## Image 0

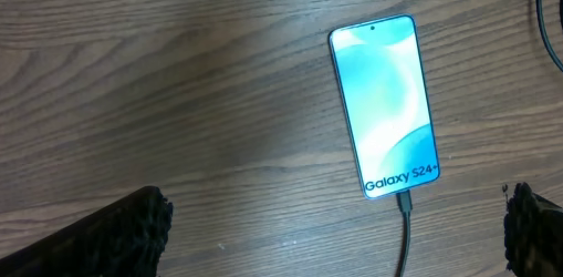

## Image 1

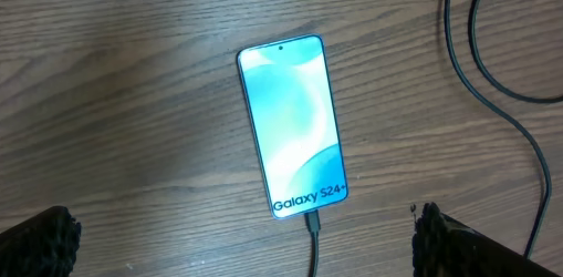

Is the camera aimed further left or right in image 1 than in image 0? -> Right
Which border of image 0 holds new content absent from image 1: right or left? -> Left
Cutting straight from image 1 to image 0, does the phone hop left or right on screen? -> Right
